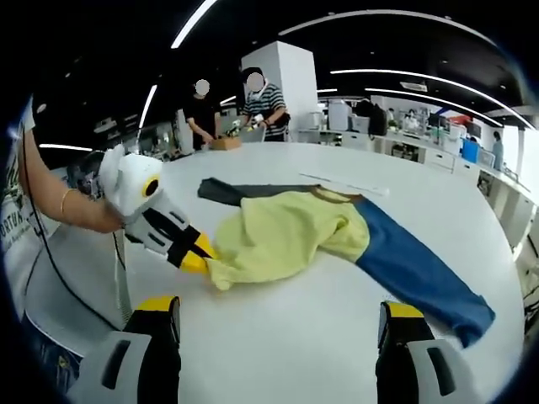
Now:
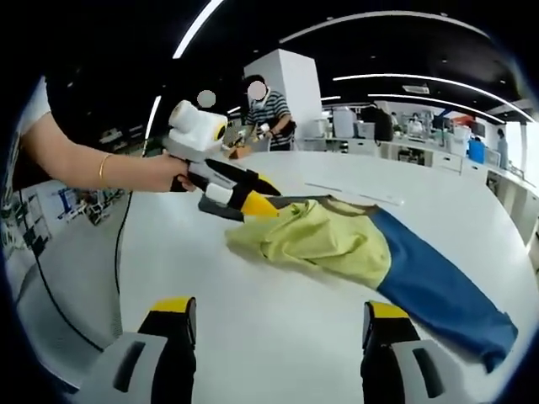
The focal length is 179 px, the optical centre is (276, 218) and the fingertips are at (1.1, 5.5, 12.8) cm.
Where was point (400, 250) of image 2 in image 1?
[379, 232]
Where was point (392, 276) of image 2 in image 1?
[370, 252]
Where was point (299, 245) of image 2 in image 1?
[289, 227]
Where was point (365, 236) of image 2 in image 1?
[347, 219]
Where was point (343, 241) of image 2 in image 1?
[327, 224]
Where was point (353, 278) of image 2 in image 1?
[334, 252]
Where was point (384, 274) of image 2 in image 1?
[362, 251]
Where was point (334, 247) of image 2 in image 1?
[319, 227]
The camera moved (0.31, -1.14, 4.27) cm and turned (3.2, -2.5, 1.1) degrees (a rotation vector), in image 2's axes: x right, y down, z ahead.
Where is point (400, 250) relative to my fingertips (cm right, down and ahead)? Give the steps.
In image 1: (379, 232)
Lens distortion: too large to triangulate
Estimated depth ≈ 21.7 cm
Right of the camera ≈ 18.4 cm
Down from the camera ≈ 4.8 cm
From the fingertips = (right, down, depth) − fingertips = (18.4, 4.8, 21.7) − (1.1, 5.5, 12.8) = (17.3, -0.7, 8.9) cm
Is that point where the fingertips would close? no
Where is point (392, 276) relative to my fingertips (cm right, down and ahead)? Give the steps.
In image 1: (370, 252)
Lens distortion: too large to triangulate
Estimated depth ≈ 18.1 cm
Right of the camera ≈ 14.5 cm
Down from the camera ≈ 7.3 cm
From the fingertips = (right, down, depth) − fingertips = (14.5, 7.3, 18.1) − (1.1, 5.5, 12.8) = (13.4, 1.8, 5.3) cm
Is that point where the fingertips would close? no
